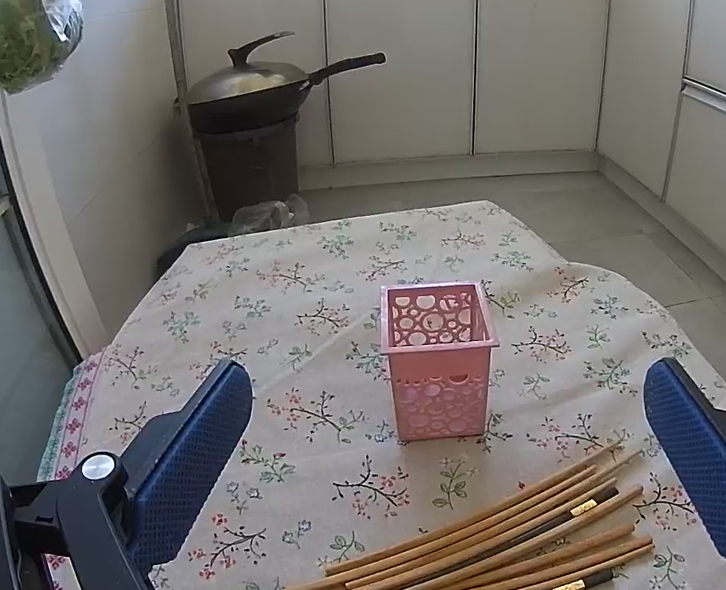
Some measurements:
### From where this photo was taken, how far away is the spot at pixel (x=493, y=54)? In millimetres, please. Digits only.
1169

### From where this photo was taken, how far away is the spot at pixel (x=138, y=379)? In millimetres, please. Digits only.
448

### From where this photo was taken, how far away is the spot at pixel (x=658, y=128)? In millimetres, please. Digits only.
988

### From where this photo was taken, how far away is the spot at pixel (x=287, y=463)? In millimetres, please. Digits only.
364

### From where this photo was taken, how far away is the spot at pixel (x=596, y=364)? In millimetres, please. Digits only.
405

